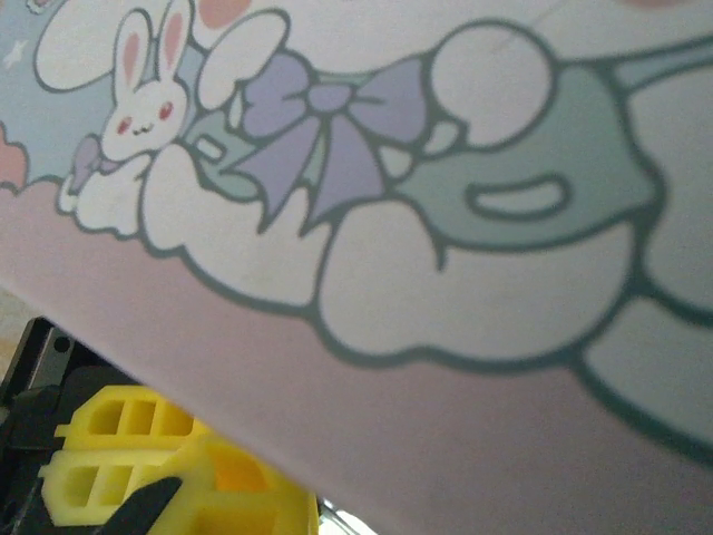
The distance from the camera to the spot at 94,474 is 13 centimeters.
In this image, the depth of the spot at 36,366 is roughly 16 centimeters.
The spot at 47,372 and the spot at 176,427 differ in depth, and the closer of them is the spot at 176,427.
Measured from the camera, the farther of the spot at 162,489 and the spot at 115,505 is the spot at 115,505.
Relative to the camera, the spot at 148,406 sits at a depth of 14 centimeters.
